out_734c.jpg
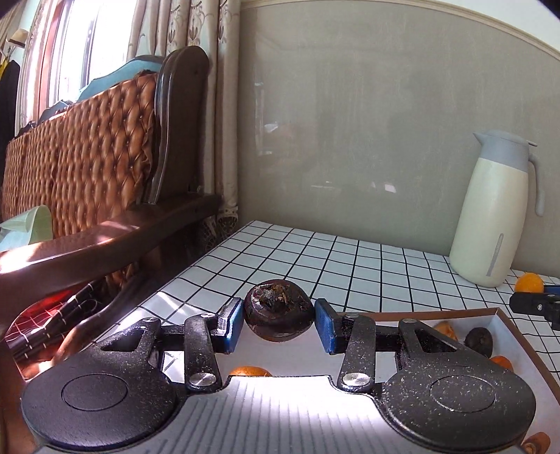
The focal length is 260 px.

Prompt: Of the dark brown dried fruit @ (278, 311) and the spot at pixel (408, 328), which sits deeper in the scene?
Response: The dark brown dried fruit @ (278, 311).

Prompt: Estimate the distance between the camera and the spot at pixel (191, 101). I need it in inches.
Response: Around 18.2 inches.

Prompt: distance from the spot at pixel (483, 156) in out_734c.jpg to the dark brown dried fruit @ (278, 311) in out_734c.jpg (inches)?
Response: Around 17.1 inches.

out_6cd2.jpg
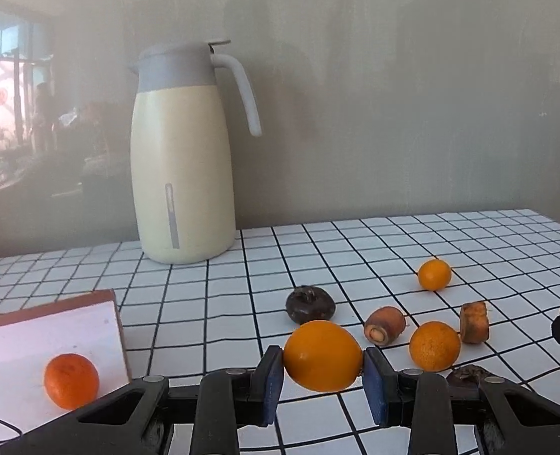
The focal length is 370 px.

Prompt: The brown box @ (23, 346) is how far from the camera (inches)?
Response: Around 10.6 inches.

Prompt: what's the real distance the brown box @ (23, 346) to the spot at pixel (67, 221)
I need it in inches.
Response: Around 12.9 inches.

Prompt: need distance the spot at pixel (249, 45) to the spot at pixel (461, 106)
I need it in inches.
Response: Around 14.6 inches.

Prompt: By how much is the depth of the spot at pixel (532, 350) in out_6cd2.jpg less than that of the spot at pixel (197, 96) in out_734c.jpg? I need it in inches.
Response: 8.6 inches.

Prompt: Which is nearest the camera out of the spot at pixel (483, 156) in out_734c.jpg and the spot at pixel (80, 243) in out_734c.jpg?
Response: The spot at pixel (80, 243) in out_734c.jpg.

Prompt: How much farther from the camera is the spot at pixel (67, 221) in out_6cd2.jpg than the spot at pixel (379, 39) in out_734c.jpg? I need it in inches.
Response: 6.5 inches.

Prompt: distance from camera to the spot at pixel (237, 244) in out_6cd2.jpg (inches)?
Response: Around 20.2 inches.

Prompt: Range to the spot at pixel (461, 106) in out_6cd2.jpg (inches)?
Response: Around 22.9 inches.

